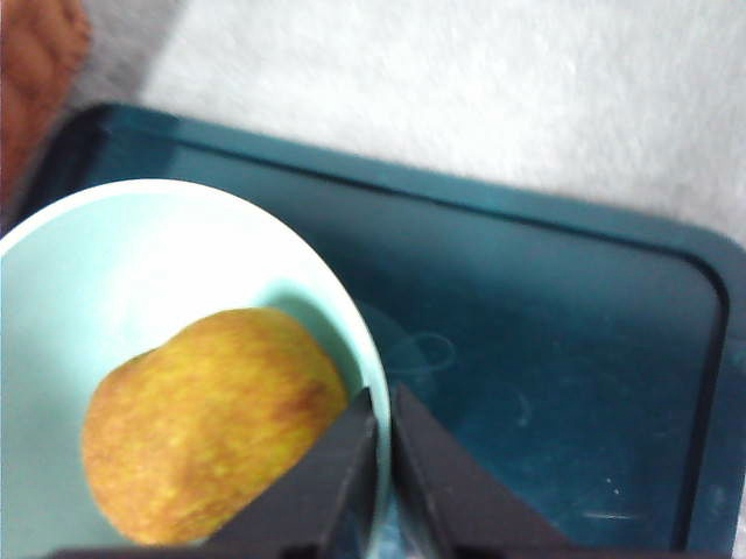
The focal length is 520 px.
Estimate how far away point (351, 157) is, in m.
0.193
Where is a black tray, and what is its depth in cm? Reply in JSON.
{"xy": [568, 332], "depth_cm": 17.0}
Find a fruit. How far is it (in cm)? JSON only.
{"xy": [192, 425], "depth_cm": 12.6}
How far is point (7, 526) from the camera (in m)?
0.132
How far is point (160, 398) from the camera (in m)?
0.130
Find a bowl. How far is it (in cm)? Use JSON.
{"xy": [128, 261], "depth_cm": 15.1}
